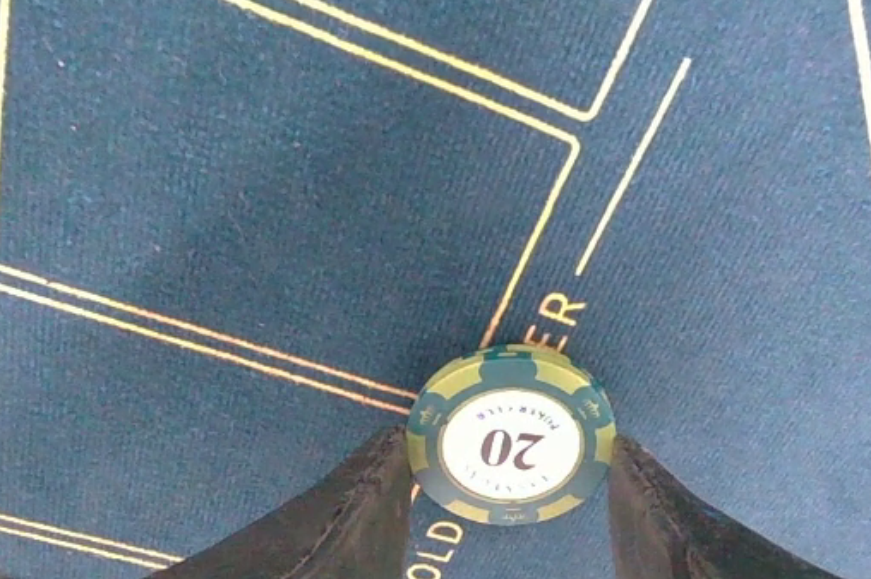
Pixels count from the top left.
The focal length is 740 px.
<question>Estimate the camera's range to the green-rimmed chip at (510,425). I need it in centimetres. Return JSON.</question>
<answer>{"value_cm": 13.9}</answer>
